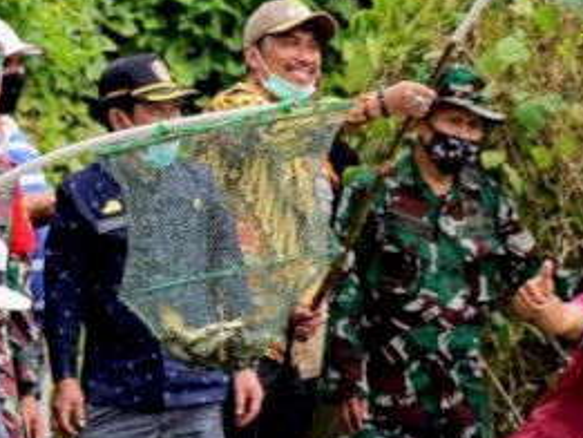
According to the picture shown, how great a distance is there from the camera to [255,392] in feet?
51.6

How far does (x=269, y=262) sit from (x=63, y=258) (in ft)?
6.71

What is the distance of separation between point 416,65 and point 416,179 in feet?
5.13

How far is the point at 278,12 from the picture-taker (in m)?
16.5

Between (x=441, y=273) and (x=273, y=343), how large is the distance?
188cm

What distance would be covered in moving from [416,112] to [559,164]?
3550 mm

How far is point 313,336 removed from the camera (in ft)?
54.0

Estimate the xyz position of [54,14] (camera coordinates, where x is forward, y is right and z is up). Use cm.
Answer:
(2129, -112, 97)

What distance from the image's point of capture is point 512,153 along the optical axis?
1819 centimetres

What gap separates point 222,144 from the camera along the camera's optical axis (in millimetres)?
12734

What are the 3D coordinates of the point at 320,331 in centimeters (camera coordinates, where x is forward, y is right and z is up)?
(1650, 11, -41)

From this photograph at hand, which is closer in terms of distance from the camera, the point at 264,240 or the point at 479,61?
the point at 264,240

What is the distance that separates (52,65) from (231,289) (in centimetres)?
791

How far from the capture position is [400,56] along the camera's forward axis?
1813 cm

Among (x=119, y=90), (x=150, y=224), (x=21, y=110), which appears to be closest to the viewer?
(x=150, y=224)

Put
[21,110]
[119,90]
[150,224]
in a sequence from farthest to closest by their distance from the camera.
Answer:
[21,110] > [119,90] > [150,224]

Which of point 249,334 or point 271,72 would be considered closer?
point 249,334

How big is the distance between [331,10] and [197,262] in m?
10.5

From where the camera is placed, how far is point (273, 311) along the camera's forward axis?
43.9 ft

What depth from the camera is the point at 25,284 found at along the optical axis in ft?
49.3

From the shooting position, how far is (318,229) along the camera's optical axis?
13.6 m

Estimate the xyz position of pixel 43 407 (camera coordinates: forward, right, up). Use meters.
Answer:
(15.99, -0.88, -0.67)
